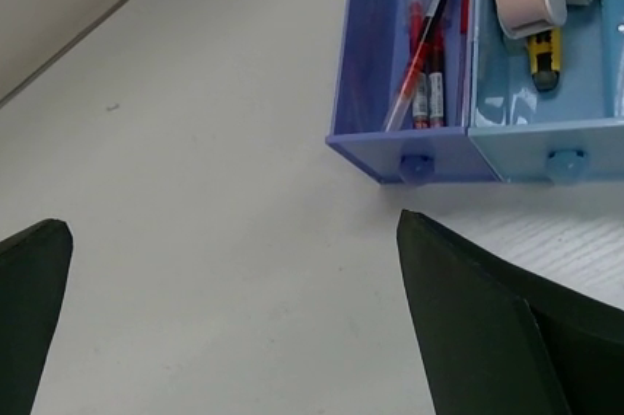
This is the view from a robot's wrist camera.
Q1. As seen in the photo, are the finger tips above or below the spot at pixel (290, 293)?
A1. above

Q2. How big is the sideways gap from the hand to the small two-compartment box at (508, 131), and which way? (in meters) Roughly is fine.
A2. 0.12 meters right

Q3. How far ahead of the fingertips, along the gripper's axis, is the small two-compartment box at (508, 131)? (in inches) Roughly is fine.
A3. about 4 inches

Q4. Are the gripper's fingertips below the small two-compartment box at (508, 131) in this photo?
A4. yes

